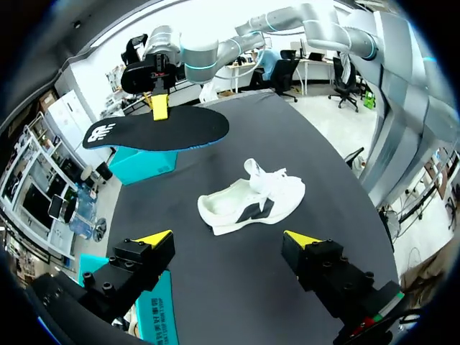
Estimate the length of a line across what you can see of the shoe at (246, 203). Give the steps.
Actual span ≈ 24.1 cm
Endpoints: (213, 230), (285, 173)
Apparent span = √((285 − 213)² + (230 − 173)²) = 92 px
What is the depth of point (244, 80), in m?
2.752
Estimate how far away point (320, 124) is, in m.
1.777
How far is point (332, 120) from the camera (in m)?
1.801
